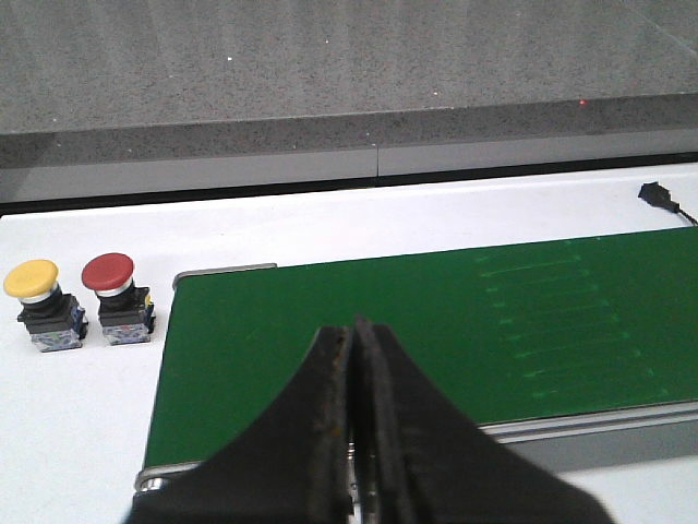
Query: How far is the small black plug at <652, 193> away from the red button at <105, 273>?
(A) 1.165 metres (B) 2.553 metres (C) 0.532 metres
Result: (C)
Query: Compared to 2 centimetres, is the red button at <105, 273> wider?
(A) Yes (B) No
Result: (A)
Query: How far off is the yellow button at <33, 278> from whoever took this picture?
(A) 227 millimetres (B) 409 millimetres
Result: (B)
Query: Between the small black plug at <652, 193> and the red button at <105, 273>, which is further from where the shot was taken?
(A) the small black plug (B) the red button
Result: (A)
